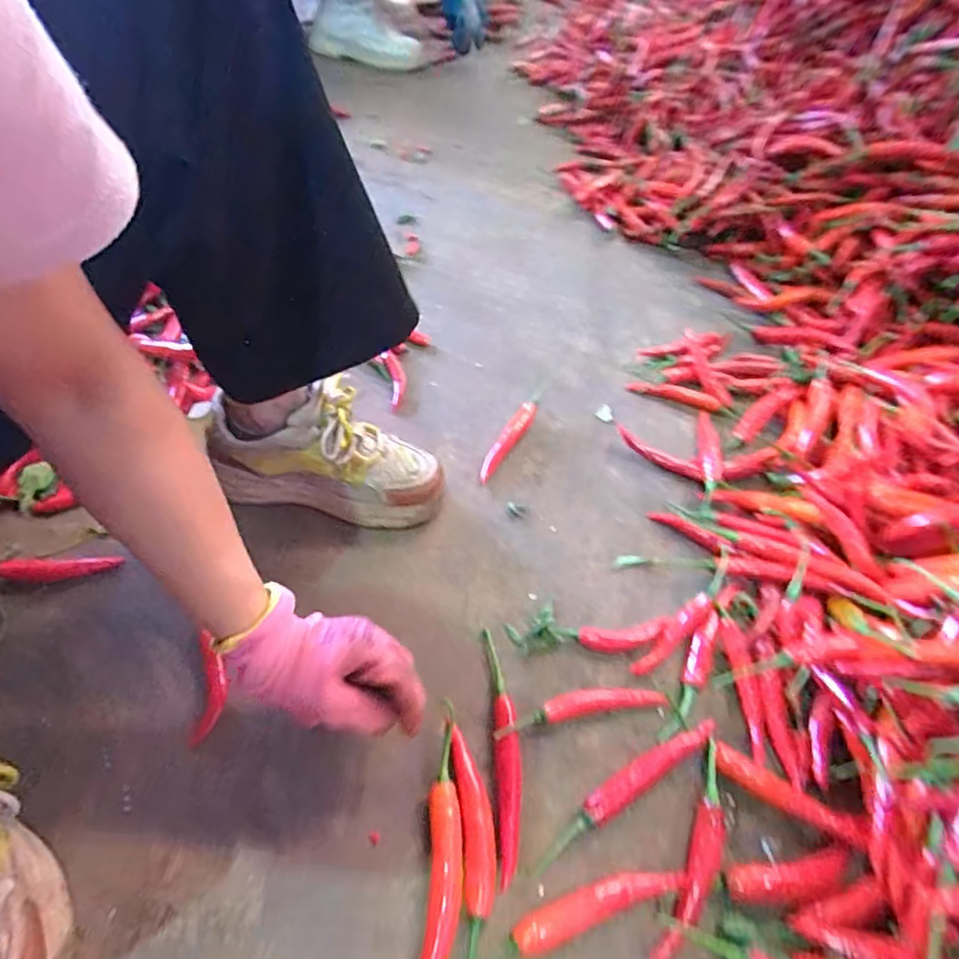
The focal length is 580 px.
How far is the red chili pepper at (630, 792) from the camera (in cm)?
43.3
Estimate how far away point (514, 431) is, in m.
0.65
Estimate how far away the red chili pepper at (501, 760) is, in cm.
44.1
